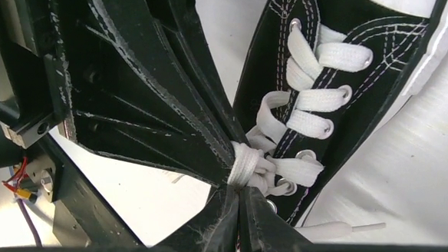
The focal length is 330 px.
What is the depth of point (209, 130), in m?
0.133
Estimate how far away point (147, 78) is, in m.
0.112
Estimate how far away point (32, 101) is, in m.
0.130
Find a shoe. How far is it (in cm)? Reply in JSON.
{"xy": [358, 24], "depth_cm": 13.2}
